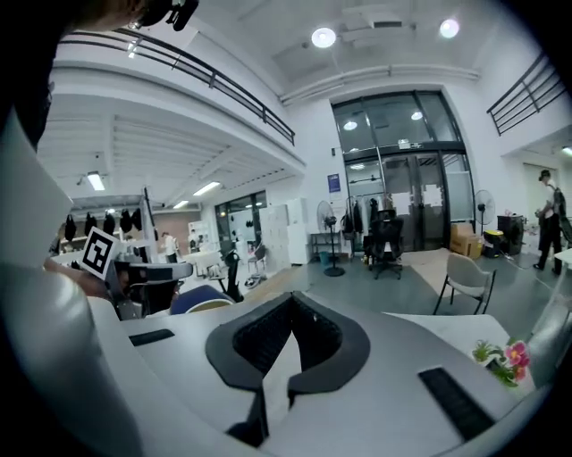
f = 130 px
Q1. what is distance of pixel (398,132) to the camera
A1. 262.3 centimetres

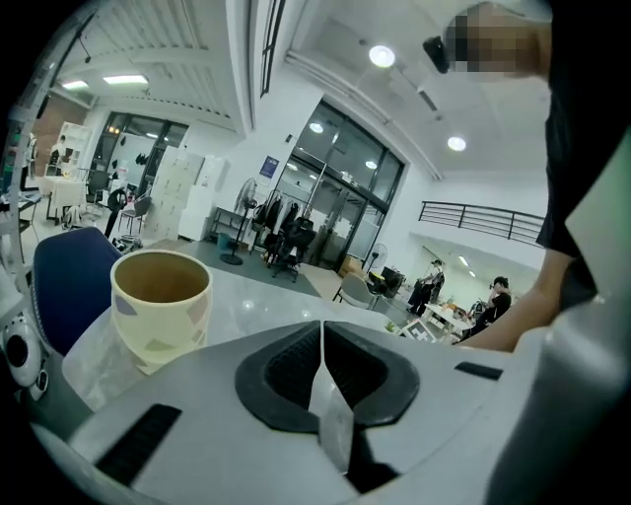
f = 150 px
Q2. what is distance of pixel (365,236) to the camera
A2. 480.2 centimetres

